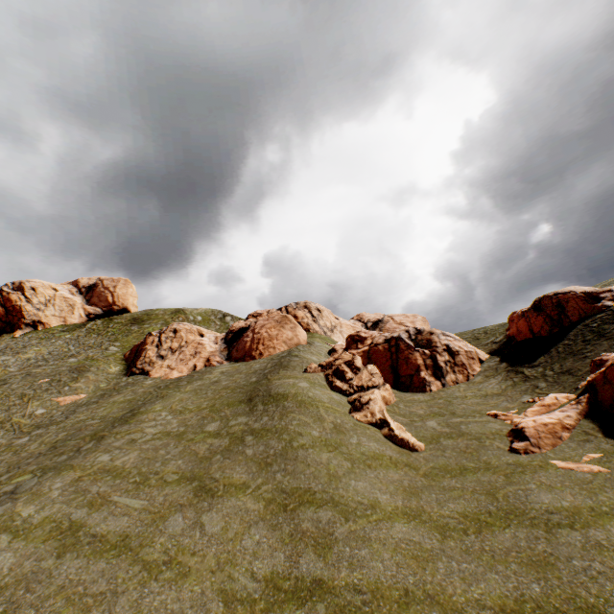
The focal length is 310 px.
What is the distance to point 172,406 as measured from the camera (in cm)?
2158

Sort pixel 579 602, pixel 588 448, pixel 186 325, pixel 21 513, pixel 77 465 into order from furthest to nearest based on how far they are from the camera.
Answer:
pixel 186 325, pixel 77 465, pixel 588 448, pixel 21 513, pixel 579 602

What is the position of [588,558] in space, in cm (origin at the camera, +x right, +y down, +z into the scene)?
(743, 665, 810)

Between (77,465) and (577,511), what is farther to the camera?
(77,465)

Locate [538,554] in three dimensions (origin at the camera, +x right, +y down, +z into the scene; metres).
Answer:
(6.44, 6.89, 8.53)

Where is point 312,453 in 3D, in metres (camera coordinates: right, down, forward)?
(0.25, 6.83, 14.34)

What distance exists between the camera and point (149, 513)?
11.5 meters

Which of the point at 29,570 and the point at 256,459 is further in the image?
the point at 256,459

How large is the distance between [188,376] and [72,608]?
72.8 ft

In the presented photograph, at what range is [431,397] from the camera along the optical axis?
2278cm

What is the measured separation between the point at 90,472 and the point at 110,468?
0.84 metres

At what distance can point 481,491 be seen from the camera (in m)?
11.6

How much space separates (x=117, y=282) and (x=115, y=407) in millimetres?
50218

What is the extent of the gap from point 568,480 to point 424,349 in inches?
626

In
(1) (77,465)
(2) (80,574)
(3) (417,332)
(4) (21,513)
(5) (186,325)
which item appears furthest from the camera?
(5) (186,325)

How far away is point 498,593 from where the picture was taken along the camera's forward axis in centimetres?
772

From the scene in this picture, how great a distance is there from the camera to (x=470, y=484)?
12.2 meters

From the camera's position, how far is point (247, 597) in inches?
333

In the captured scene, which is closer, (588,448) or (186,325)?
(588,448)

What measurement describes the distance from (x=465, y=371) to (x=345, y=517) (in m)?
19.5

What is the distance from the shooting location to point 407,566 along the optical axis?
28.9 ft

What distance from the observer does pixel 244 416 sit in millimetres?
17922

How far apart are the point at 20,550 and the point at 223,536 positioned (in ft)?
22.3
